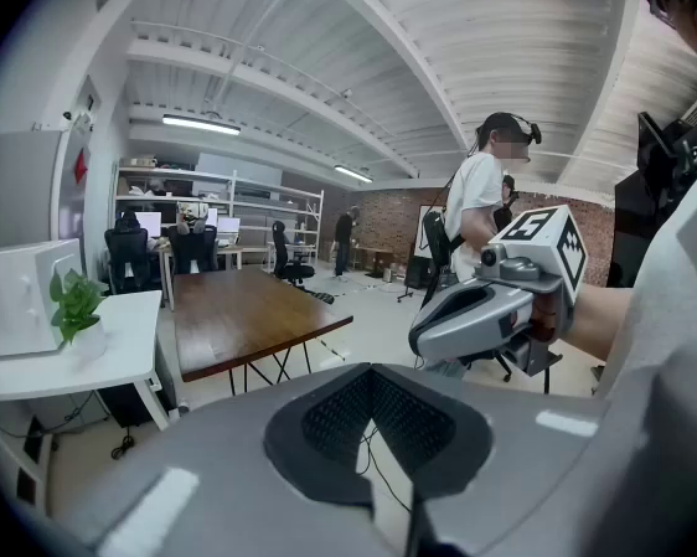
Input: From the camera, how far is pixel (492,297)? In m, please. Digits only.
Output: 0.14
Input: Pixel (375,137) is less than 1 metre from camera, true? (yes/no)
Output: no
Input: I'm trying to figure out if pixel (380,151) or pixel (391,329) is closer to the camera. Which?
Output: pixel (391,329)
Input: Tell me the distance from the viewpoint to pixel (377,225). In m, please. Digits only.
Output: 4.87
